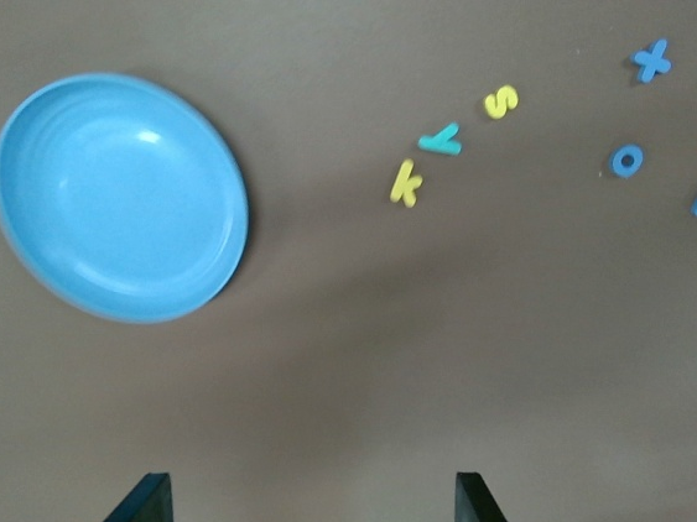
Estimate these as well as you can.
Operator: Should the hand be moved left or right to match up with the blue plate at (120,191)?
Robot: left
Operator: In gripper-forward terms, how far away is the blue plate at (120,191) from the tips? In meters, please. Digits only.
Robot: 0.243
